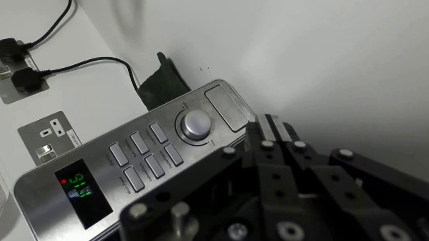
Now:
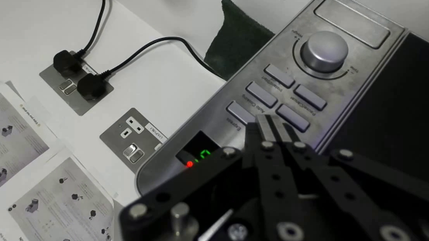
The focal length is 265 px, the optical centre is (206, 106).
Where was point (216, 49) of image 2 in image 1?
[148, 85]
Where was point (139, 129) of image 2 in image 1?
[60, 133]
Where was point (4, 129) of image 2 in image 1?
out of view
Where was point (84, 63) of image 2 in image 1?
[28, 56]
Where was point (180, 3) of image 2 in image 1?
[131, 36]
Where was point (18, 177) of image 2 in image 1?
out of view
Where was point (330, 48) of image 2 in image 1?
[199, 124]
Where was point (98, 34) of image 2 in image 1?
[53, 33]
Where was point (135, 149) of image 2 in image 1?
[49, 150]
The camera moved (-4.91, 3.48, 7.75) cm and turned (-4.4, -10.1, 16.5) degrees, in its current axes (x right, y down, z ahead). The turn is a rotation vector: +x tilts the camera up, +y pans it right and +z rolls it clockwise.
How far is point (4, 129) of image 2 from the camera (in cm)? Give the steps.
Match in image 1: out of view, so can't triangulate
Estimated depth ≈ 51.2 cm
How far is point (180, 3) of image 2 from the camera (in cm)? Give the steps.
Match in image 1: (131, 36)
Lens distortion: small
Corrected for the turn = (131, 36) rotated by (4.4, 10.1, -16.5) degrees = (159, 35)
Disparity in y = 35 - 3 = 32 px
Pixels from centre = 35 - 106 = -71 px
Depth = (focal length · move down - pixels from centre · move ahead) / disparity = (265 · 3.48 - (-71) · 7.75) / 32 = (922.2 - (-550.25)) / 32 = 1472.45 / 32 = 46.0 cm
